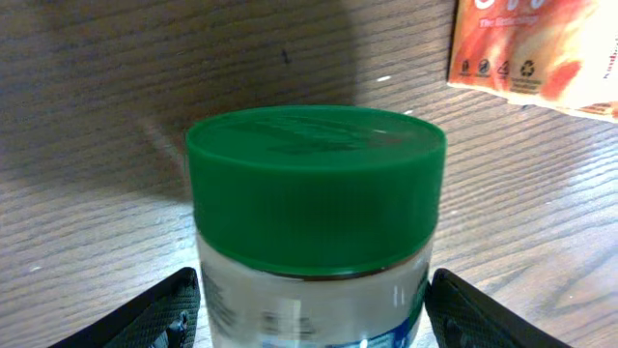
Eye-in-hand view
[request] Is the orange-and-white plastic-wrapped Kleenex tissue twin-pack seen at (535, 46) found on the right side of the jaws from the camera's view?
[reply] yes
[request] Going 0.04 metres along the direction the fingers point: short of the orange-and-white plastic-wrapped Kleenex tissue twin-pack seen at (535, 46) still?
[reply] no
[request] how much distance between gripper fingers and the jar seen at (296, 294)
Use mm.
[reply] ~26 millimetres
